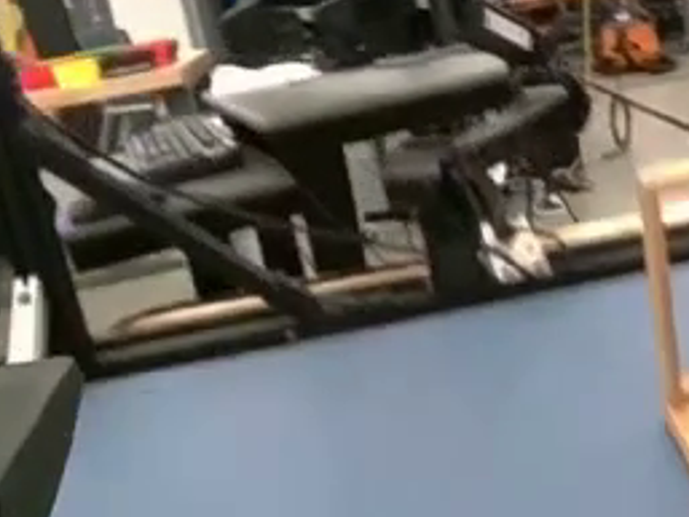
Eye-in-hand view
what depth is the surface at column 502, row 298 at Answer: 82.9 centimetres
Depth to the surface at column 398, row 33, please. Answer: 67.2 centimetres
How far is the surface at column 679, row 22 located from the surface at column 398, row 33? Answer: 463.0 centimetres
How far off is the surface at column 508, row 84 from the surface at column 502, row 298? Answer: 21.4 centimetres
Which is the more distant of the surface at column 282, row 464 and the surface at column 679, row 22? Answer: the surface at column 679, row 22
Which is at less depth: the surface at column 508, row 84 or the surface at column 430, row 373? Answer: the surface at column 430, row 373
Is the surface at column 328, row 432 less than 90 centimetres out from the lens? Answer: yes
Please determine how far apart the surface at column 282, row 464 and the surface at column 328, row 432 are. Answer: 4.6 centimetres
